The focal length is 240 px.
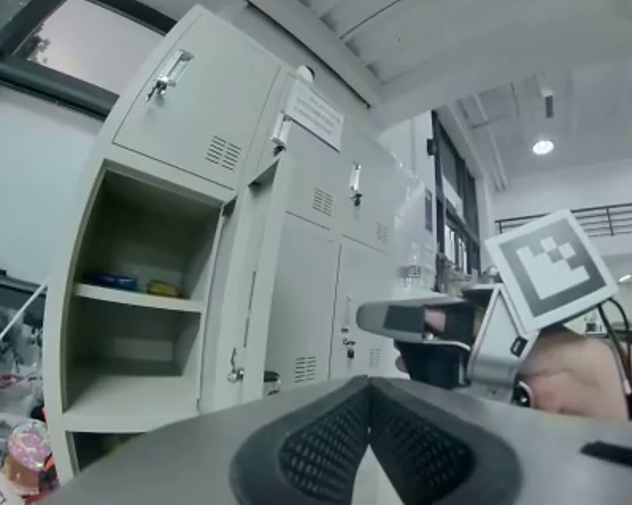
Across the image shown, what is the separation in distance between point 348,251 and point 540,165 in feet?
24.163

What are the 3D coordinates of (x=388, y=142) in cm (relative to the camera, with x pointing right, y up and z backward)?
(58.3, 94.5, -186.5)

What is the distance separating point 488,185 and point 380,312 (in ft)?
22.673

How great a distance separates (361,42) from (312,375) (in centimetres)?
198.0

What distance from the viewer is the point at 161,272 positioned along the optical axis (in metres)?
0.723

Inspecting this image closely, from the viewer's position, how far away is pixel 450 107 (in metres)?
3.564

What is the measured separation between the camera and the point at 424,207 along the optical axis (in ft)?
4.302

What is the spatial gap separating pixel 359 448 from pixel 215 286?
0.436 metres

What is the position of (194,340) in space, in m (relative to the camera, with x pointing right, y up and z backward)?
(-0.292, -0.204, -0.540)

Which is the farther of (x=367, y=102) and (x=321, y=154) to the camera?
(x=367, y=102)

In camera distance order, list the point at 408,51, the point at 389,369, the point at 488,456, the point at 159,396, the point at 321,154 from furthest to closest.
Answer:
the point at 408,51, the point at 389,369, the point at 321,154, the point at 159,396, the point at 488,456

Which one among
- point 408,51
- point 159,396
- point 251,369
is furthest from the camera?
point 408,51

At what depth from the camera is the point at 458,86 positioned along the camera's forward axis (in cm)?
123.4

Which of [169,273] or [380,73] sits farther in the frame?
[380,73]

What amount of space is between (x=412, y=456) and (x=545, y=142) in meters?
7.021

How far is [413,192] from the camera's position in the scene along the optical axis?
117.5 cm

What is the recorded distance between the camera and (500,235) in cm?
12.4

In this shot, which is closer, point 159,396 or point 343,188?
point 159,396

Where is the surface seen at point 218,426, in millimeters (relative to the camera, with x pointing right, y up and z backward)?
(-34, -56, -68)

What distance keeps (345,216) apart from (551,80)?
5402mm

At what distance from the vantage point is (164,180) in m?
0.428

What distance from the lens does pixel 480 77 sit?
109.3 cm

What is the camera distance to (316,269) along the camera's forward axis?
642 mm
